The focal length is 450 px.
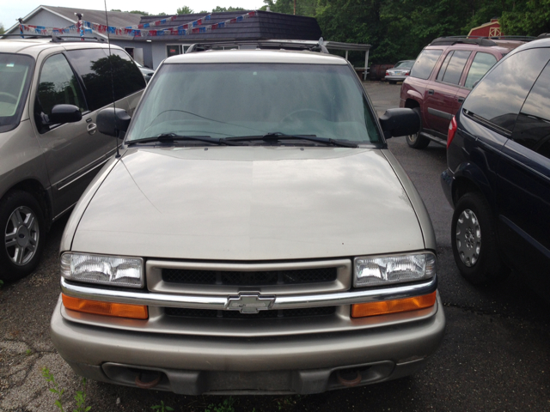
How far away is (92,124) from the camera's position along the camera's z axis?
4.92 meters

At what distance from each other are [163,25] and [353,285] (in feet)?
109

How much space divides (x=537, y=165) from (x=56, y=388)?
317 centimetres

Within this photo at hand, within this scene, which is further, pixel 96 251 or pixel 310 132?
pixel 310 132

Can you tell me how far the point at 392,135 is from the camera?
3.61 metres

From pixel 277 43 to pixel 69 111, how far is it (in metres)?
2.23

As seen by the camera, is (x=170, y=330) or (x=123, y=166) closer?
(x=170, y=330)

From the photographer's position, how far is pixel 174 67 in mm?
3447

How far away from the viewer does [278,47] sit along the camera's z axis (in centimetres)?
478

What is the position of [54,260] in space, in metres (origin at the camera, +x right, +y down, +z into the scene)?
(-2.03, 0.50, 4.18)

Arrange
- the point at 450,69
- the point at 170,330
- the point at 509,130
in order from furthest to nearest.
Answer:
1. the point at 450,69
2. the point at 509,130
3. the point at 170,330

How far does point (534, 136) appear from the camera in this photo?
2.93 m

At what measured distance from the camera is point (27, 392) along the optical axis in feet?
8.53

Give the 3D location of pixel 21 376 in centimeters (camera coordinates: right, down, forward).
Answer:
(-153, 103, 273)

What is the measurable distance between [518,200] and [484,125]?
36.2 inches

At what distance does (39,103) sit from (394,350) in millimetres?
3811

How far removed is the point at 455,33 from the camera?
3762cm

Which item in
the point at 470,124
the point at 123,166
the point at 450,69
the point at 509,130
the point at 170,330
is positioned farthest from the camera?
the point at 450,69

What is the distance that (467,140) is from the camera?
3799mm

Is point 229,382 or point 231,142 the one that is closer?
point 229,382

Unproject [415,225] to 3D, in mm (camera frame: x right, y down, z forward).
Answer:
(672, 92, 2164)

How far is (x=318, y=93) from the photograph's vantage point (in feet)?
10.6

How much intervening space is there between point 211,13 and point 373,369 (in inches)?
1201
